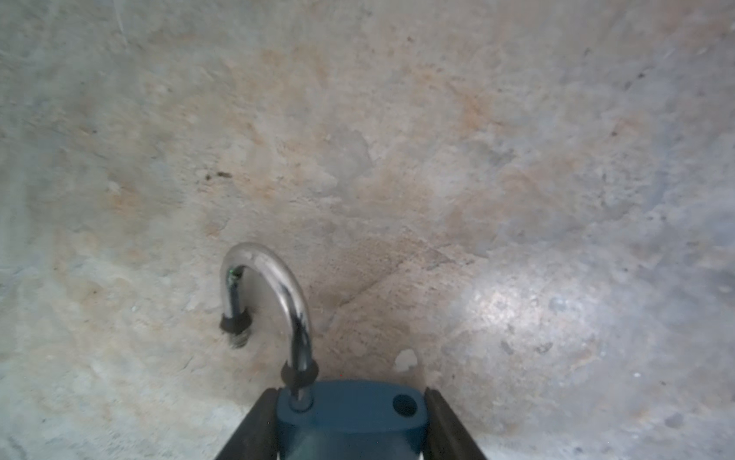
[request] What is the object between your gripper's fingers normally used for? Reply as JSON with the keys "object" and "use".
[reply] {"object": "padlock", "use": "locking things such as gates, doors or lockers shut"}
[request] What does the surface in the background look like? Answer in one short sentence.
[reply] It is a worn, mottled grey and brownish surface with a bright patch of reflected light.
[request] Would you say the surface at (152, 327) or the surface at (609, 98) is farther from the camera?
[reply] the surface at (152, 327)
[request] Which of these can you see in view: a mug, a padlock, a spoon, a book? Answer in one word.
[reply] Padlock
